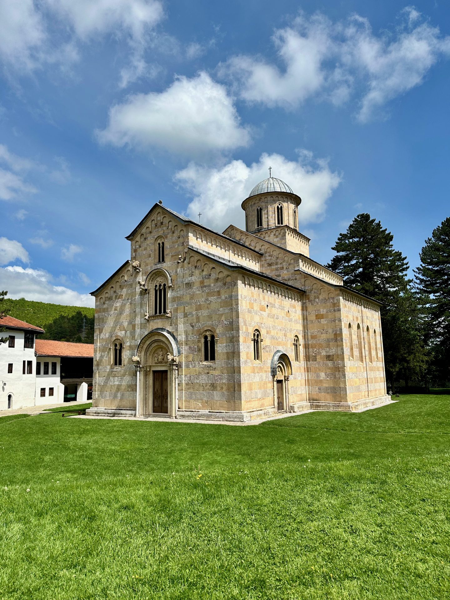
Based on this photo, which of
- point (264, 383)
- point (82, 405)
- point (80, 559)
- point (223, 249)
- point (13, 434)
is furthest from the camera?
point (82, 405)

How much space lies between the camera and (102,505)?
25.2ft

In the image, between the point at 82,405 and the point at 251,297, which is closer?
the point at 251,297

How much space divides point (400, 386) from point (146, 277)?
43273 mm

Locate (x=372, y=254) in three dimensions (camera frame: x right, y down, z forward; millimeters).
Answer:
(16823, -5216, 45375)

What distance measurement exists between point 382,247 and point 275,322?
85.5 feet

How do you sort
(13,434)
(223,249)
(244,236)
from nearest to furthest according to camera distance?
(13,434), (223,249), (244,236)

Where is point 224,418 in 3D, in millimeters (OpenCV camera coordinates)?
(-24, 6126, 20625)

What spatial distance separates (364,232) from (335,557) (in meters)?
44.0

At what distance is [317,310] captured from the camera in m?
27.0

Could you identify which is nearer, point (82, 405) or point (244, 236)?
point (244, 236)

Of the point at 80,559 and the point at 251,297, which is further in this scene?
the point at 251,297

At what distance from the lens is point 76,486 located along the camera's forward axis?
892 cm

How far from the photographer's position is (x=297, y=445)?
13.5m

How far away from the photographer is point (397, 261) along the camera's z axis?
4553 centimetres

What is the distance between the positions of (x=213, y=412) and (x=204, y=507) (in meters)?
13.8

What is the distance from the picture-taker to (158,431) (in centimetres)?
1781

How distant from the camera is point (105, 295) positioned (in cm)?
2748

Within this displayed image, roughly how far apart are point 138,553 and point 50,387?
142ft

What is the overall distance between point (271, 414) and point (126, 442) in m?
9.83

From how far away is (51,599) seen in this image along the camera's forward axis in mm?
4898

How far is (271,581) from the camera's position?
5215mm

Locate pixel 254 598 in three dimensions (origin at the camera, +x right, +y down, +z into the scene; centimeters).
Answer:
(36, 367, 489)
